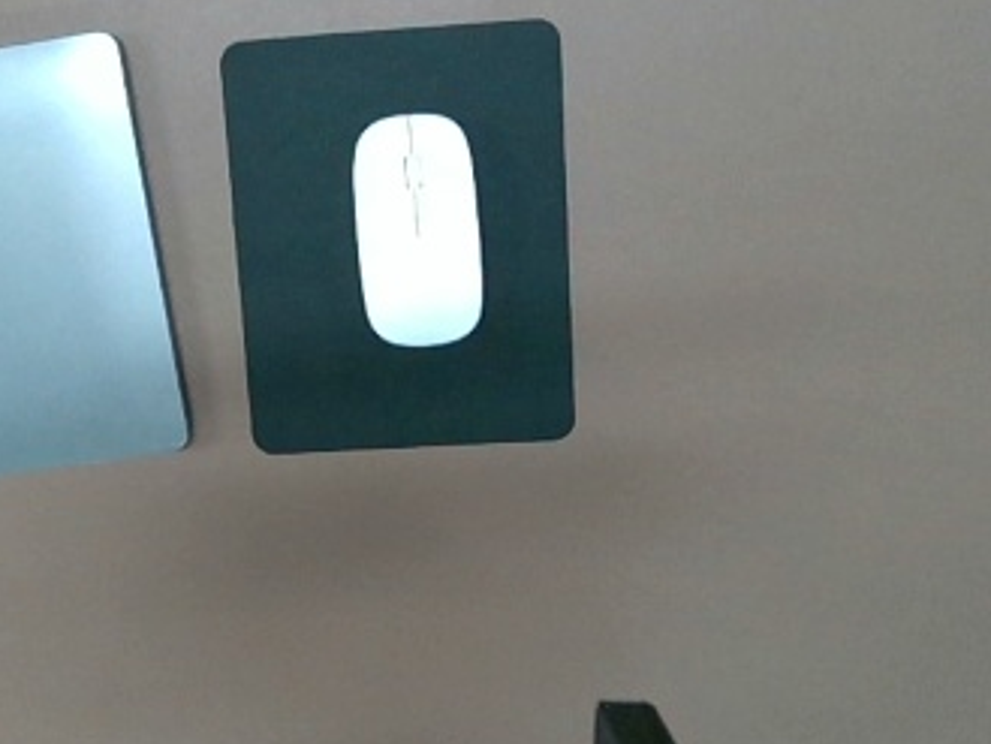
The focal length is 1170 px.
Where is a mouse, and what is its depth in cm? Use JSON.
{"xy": [414, 182], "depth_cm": 56.5}
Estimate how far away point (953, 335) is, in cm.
56.3
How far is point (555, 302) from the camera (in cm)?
57.2
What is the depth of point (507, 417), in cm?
58.4
